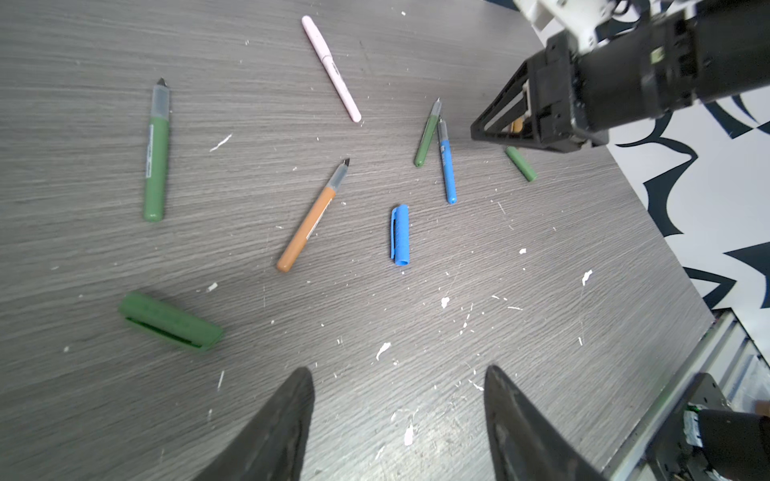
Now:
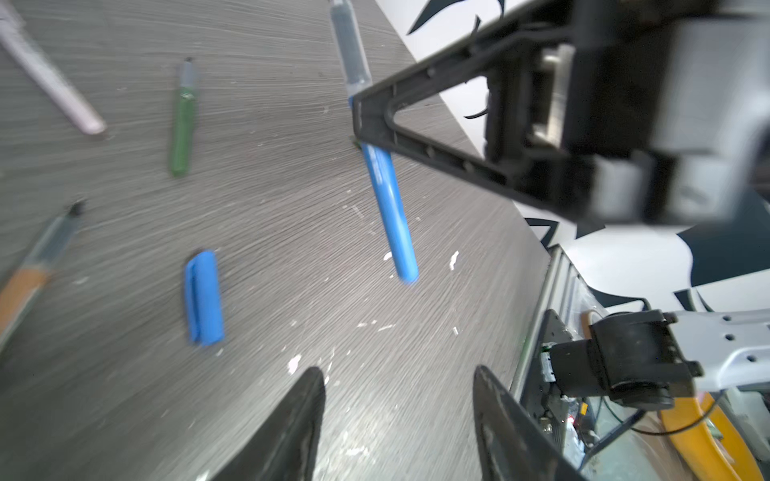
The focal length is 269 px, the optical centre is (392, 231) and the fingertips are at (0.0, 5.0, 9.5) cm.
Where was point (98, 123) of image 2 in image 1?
[359, 116]
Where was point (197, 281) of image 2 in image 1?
[397, 222]
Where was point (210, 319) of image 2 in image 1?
[402, 248]
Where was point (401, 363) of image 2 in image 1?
[524, 342]
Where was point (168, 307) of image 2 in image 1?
[380, 233]
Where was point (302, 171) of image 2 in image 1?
[463, 166]
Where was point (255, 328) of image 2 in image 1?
[423, 266]
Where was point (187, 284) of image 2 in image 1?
[392, 222]
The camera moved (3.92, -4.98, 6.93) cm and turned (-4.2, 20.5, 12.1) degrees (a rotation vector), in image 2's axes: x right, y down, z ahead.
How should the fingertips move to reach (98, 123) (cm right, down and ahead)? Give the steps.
In image 1: (359, 116)
Lens distortion: small
With the camera's turn undone = (359, 116) rotated by (4.2, -20.5, -12.1) degrees = (217, 96)
Shift in x = 217 - 98 = 119 px
Pixels from centre = 217 - 392 = -175 px
Depth = (focal length * move right - pixels from centre * move ahead) / shift = (269 * 3.92 - (-175) * 6.93) / 119 = (1054.48 - (-1212.75)) / 119 = 2267.23 / 119 = 19.1 cm
Right of the camera: about -20.9 cm
Down from the camera: about -7.2 cm
Offset = (right, down, depth) - fingertips = (-20.9, -7.2, 19.1) - (0.0, 5.0, 9.5) = (-20.9, -12.2, 9.6) cm
Between the fingers? no
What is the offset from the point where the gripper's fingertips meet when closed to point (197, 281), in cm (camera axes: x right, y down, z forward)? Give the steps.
In image 1: (397, 222)
Lens distortion: small
With the camera's turn undone = (397, 222) rotated by (4.2, -20.5, -12.1) degrees = (293, 211)
Shift in x = 293 - 197 = 96 px
Pixels from centre = 293 - 392 = -99 px
Depth = (focal length * move right - pixels from centre * move ahead) / shift = (269 * 3.92 - (-99) * 6.93) / 96 = (1054.48 - (-686.07)) / 96 = 1740.55 / 96 = 18.1 cm
Right of the camera: about -13.2 cm
Down from the camera: about 3.2 cm
Offset = (right, down, depth) - fingertips = (-13.2, 3.2, 18.1) - (0.0, 5.0, 9.5) = (-13.2, -1.8, 8.6) cm
Between the fingers? no
